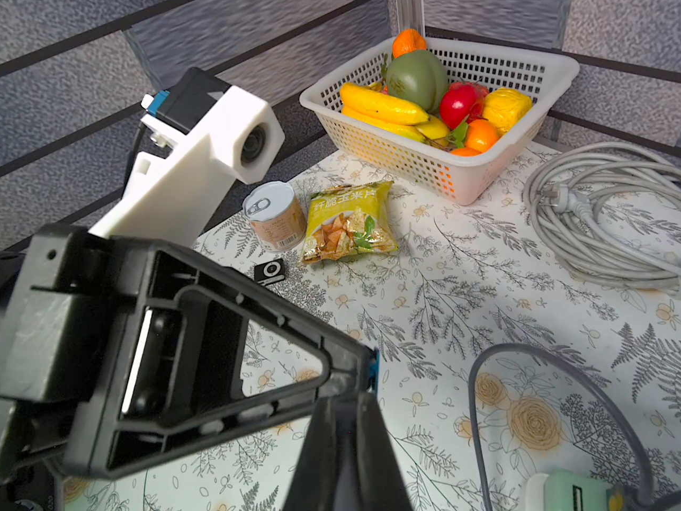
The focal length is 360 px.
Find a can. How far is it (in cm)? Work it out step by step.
Location: (274, 214)
Endpoints: (252, 228), (300, 204)
Size in pixels = sqrt((300 - 252)^2 + (228 - 204)^2) = 54 px
True size: about 7.0 cm
Depth = focal length * true size / size in pixels = 360 * 7.0 / 54 = 46.7 cm
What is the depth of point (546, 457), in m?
0.286
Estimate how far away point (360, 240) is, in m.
0.450
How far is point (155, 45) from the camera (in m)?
0.477
